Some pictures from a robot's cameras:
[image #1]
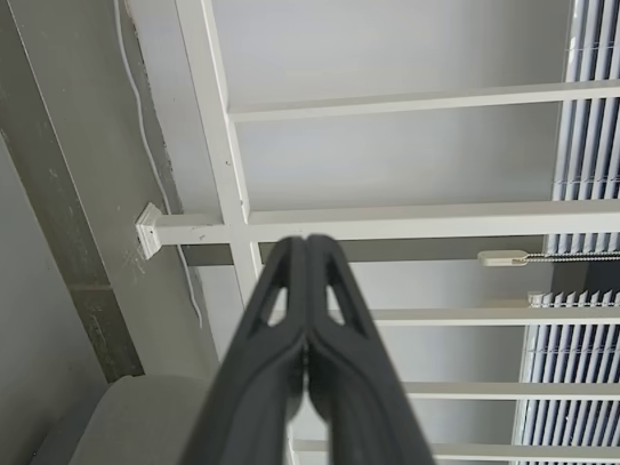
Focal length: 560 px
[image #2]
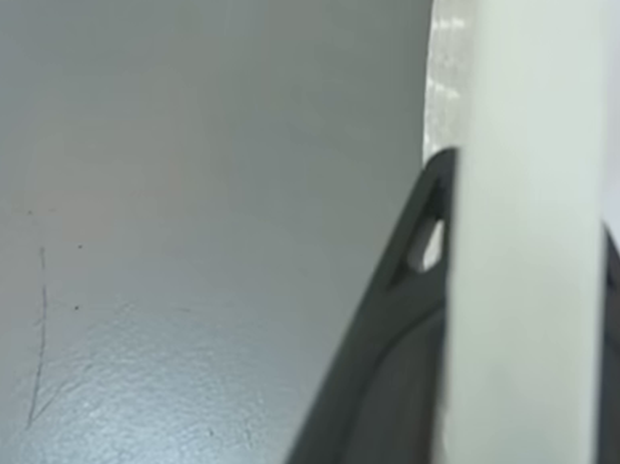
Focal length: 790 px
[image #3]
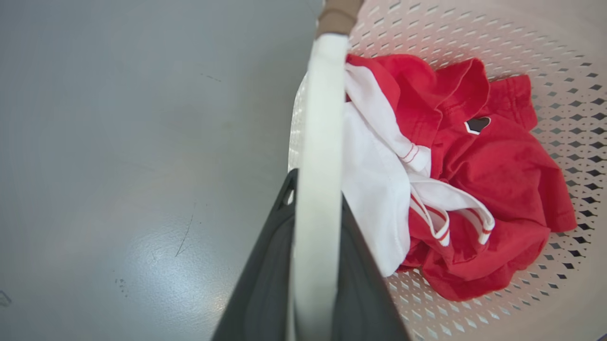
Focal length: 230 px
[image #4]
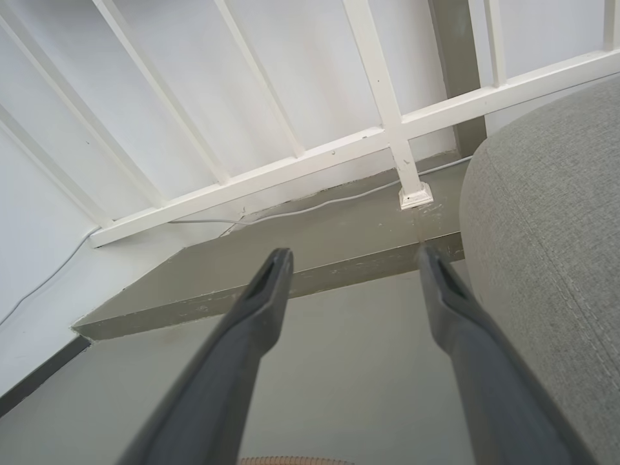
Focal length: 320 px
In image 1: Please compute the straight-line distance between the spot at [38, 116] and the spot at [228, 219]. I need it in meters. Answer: 0.322 m
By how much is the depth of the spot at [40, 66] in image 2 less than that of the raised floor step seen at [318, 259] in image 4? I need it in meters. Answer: 0.469 m
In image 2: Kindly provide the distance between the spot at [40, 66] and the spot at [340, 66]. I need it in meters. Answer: 0.075 m
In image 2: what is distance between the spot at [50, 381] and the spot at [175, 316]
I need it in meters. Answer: 0.036 m
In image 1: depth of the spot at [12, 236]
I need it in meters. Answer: 0.702 m
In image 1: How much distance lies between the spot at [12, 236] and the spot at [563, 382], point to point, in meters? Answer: 0.994 m
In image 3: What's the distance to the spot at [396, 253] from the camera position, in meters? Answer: 0.148 m
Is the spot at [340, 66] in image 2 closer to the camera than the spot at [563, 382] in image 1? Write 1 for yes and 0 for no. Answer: 1
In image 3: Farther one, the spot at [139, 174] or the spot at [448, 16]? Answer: The spot at [139, 174]
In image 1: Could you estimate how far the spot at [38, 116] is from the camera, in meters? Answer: 0.671 m
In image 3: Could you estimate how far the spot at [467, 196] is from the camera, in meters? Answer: 0.151 m
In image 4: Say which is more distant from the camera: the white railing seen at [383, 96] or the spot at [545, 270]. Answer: The white railing seen at [383, 96]
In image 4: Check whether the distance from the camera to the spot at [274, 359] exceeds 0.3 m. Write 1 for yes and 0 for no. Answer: 1
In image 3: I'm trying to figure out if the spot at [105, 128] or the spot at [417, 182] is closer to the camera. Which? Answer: The spot at [417, 182]
